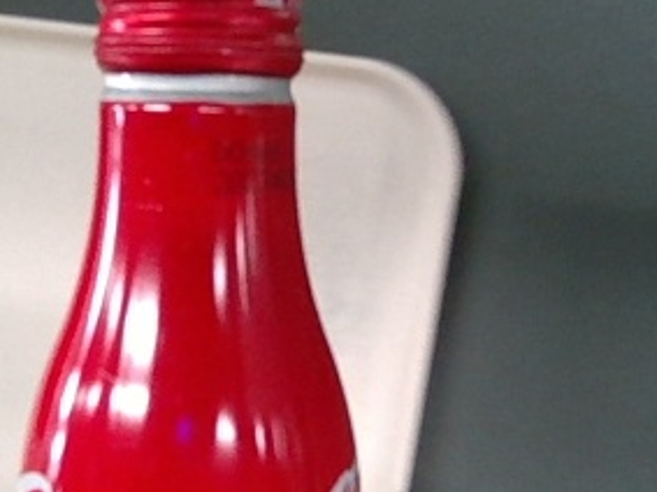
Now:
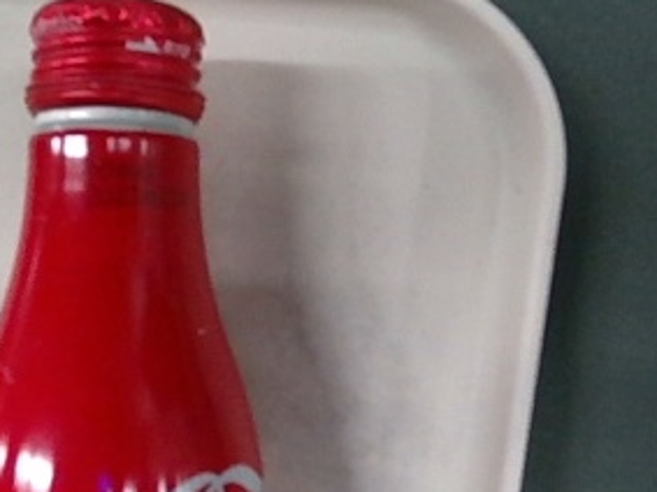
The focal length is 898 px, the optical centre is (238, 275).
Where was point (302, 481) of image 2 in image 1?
hidden
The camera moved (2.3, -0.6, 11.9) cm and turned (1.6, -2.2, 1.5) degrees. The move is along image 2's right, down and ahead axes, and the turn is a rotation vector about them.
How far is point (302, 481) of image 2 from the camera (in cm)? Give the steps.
Match in image 1: hidden, so can't triangulate
Depth by eye ≈ 17.2 cm
